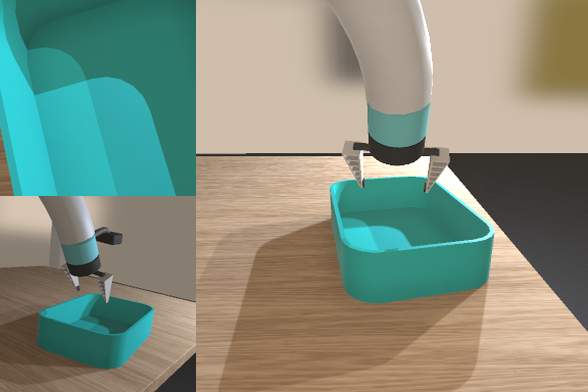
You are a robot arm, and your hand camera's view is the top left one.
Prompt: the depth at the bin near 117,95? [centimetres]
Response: 23.3 cm

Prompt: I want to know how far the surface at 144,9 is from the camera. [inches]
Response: 9.5 in

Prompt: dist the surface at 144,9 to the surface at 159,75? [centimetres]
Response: 7.5 cm

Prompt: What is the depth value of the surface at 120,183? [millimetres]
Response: 222 mm

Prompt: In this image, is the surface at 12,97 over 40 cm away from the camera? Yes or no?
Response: no

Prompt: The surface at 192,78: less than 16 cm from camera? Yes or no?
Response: no

